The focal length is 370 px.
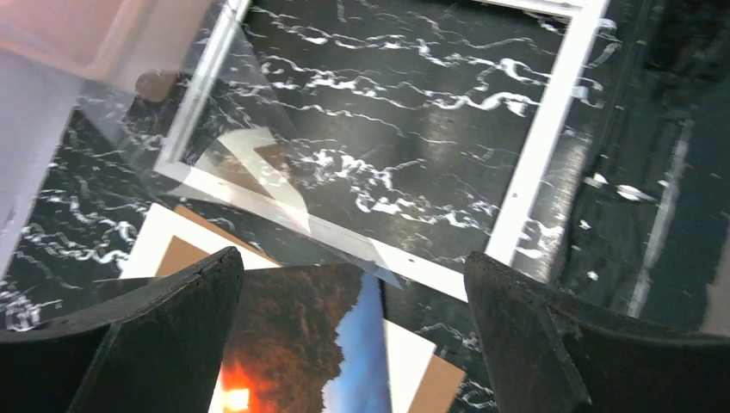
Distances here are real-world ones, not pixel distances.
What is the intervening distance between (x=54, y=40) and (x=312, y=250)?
35.1cm

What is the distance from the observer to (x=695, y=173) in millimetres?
352

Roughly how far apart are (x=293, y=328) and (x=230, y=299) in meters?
0.305

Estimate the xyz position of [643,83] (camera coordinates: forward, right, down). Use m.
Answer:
(0.377, 0.293, -0.130)

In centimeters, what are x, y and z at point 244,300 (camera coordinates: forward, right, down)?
(44.3, -13.5, 10.8)

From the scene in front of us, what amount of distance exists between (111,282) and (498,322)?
1.783 feet

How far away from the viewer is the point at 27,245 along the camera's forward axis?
1.805 feet

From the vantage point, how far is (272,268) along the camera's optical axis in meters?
0.439

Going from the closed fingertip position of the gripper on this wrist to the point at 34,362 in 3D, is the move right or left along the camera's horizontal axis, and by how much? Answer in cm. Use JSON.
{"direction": "left", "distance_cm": 4.5}

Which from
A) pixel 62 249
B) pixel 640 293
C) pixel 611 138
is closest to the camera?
pixel 640 293

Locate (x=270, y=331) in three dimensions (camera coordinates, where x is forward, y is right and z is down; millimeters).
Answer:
(430, -101, 141)

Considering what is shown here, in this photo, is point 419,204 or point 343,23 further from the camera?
point 343,23

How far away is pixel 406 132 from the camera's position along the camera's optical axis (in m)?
0.430

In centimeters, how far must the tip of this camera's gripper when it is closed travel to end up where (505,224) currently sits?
26.4

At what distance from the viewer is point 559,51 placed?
402 mm

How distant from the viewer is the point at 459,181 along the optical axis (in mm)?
407

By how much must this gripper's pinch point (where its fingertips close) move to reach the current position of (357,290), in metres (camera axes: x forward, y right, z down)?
(0.250, 0.002, 0.069)

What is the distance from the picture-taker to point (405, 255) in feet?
1.294

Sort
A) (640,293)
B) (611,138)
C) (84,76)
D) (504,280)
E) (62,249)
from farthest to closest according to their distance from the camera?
(62,249) > (84,76) > (611,138) > (640,293) > (504,280)

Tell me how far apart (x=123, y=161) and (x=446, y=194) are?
0.453m

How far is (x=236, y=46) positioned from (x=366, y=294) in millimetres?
377

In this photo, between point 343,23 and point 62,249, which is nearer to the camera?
point 343,23

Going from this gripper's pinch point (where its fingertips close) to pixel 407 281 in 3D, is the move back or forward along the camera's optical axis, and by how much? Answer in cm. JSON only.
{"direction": "forward", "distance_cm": 25.5}

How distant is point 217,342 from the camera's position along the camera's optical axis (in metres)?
0.123

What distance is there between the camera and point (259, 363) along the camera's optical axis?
42.7cm

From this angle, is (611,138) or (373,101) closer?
(611,138)

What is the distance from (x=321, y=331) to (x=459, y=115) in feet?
0.940
